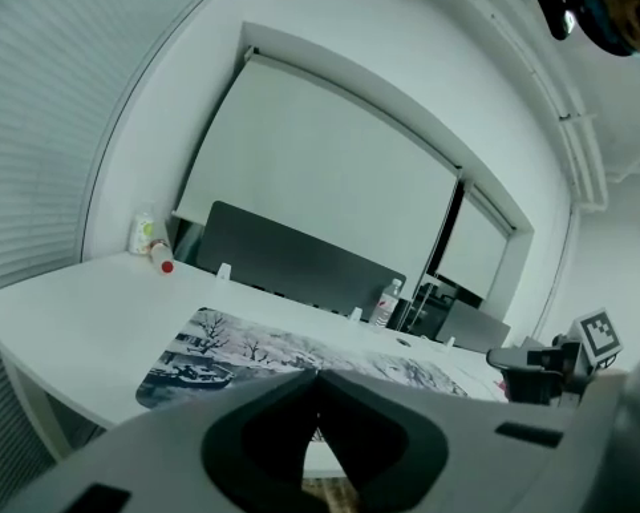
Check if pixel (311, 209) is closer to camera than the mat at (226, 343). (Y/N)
N

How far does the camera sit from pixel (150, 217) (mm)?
514mm

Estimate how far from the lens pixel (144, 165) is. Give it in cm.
47.7cm

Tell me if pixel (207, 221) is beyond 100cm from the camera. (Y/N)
N

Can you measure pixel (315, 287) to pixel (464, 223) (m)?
1.136m

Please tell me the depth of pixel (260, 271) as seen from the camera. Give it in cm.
68.1cm

